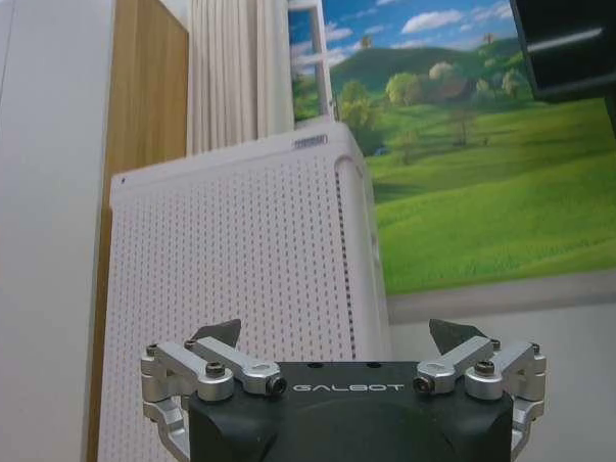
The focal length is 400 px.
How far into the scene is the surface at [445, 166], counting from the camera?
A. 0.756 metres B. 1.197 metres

B

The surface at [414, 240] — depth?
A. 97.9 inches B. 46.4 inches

B

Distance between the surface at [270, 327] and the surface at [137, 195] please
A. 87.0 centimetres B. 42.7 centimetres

B

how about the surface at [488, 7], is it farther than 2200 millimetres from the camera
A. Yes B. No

B

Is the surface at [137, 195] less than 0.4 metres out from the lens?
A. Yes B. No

B

